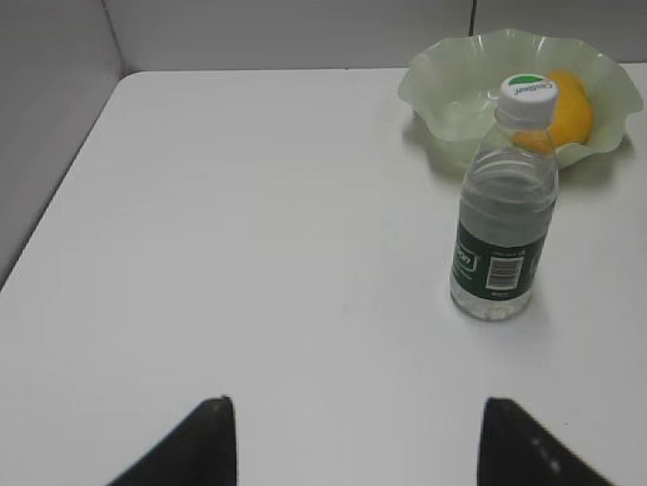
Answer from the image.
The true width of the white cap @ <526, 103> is 30 millimeters.
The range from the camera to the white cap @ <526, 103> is 336 millimeters.
